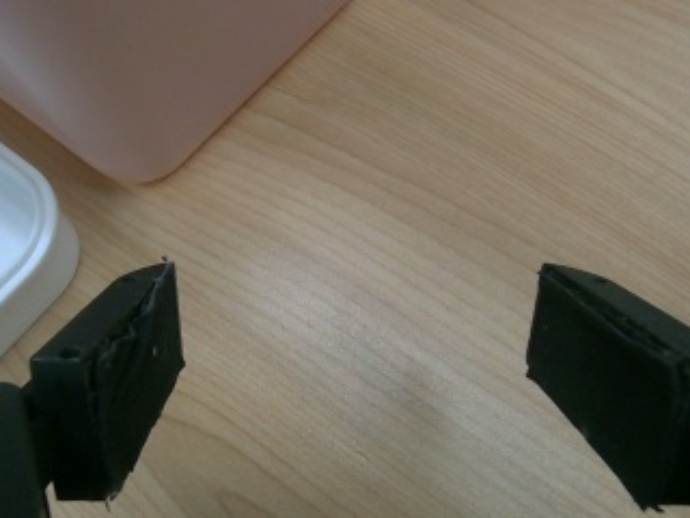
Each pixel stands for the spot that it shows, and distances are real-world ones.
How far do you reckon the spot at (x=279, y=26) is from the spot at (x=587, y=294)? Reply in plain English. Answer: Going straight from the spot at (x=279, y=26) to the spot at (x=587, y=294) covers 147 millimetres.
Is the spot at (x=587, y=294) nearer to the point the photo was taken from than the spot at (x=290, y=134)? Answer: Yes.
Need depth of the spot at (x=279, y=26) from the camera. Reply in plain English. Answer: The spot at (x=279, y=26) sits 175 millimetres from the camera.
